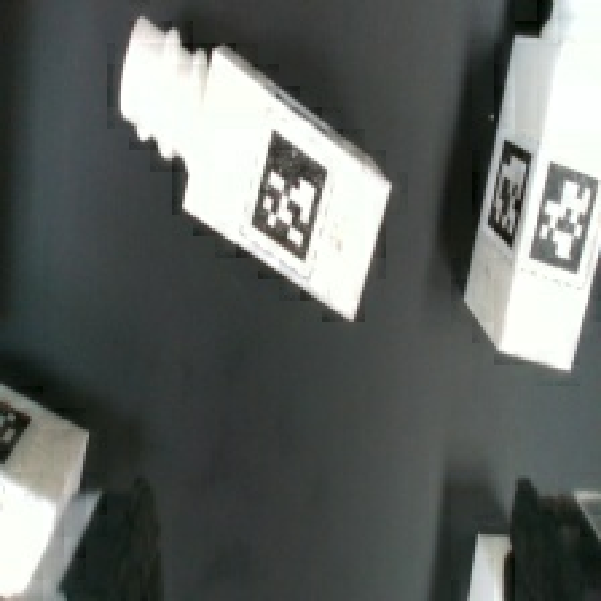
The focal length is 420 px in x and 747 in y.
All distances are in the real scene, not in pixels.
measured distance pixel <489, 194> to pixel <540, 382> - 6 cm
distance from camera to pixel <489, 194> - 17 cm
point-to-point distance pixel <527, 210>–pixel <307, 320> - 9 cm
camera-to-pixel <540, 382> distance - 20 cm
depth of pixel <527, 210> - 15 cm
